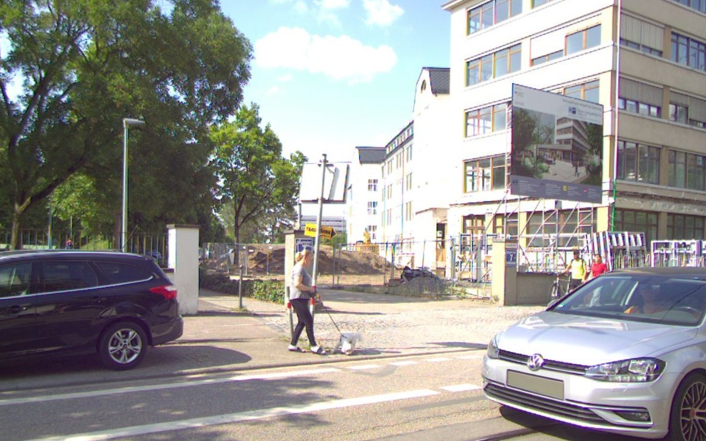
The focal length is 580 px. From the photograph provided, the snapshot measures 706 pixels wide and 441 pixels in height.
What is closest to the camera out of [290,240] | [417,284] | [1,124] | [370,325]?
[370,325]

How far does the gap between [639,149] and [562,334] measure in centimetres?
4544

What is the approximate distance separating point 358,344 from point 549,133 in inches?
552

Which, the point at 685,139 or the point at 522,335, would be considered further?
the point at 685,139

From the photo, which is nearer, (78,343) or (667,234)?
(78,343)

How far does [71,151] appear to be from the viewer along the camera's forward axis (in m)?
20.3

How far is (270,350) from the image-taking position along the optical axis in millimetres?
8762

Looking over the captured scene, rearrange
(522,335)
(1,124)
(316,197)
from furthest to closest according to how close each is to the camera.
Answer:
(1,124), (316,197), (522,335)

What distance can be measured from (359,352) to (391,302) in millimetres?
7630

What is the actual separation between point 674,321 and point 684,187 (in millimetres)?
43255

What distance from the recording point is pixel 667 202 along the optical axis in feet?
140

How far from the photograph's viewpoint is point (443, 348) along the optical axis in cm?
1011

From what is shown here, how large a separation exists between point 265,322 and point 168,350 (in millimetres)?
3283

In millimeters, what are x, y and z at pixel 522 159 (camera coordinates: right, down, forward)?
(5519, -1897, 20444)

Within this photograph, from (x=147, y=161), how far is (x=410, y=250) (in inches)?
2443

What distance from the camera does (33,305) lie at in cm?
664

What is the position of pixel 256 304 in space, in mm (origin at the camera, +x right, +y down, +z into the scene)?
(-2395, 1978, 14067)

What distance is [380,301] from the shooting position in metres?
16.8

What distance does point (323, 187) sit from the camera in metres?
9.99

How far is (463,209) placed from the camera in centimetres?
4735

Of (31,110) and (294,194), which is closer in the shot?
(294,194)

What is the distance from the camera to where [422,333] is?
38.0 feet

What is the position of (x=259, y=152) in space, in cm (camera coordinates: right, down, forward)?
(-677, -468, 4150)
